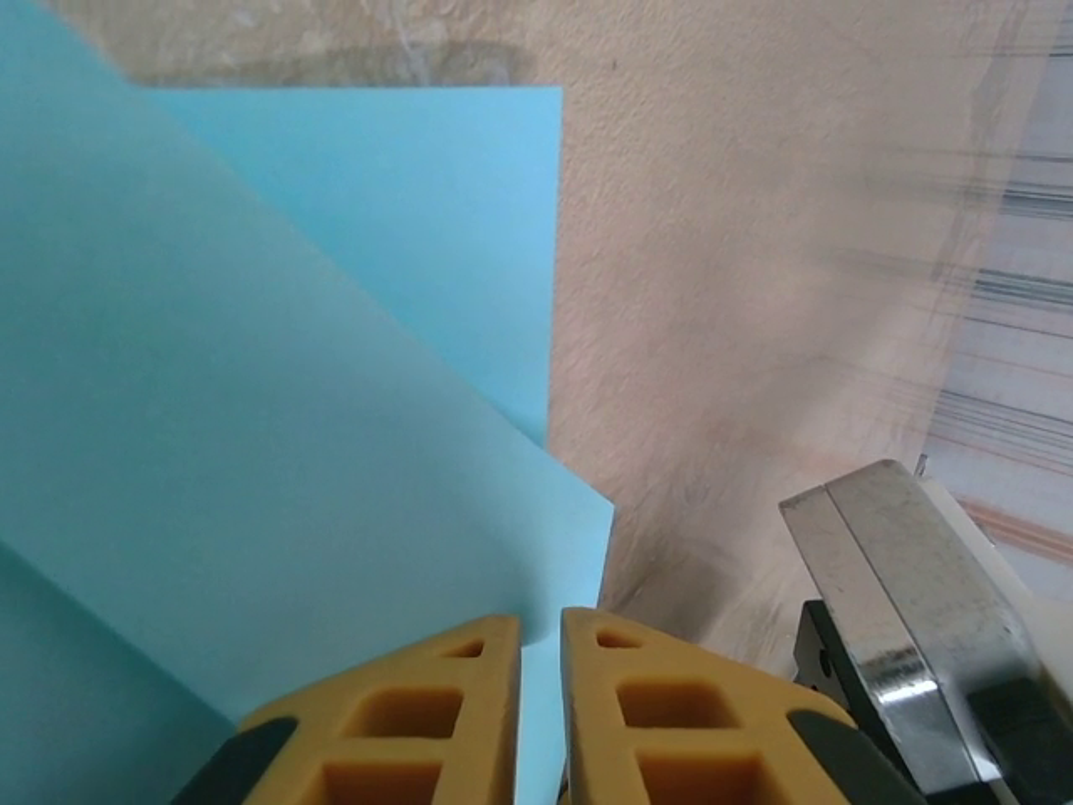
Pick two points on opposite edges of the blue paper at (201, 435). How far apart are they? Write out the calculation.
Real size ≈ 3.8 cm
Edge pixels: (62, 592), (344, 275)
Size in the image = sqrt((344 - 62)^2 + (592 - 275)^2) = 424 px
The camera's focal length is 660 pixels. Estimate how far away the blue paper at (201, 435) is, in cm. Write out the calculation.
Depth = focal length * real size / size in the image = 660 * 3.8 / 424 = 5.9 cm
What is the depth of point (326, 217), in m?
0.07
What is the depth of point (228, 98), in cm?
5.4
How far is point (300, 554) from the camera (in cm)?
7.2
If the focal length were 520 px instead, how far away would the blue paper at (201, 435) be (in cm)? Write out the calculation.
Depth = focal length * real size / size in the image = 520 * 3.8 / 424 = 4.7 cm
